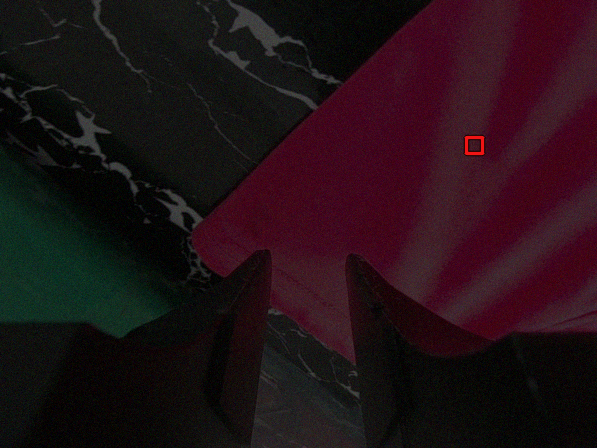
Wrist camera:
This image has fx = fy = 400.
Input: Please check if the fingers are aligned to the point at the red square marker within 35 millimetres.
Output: No
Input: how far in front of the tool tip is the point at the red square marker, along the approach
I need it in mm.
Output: 12
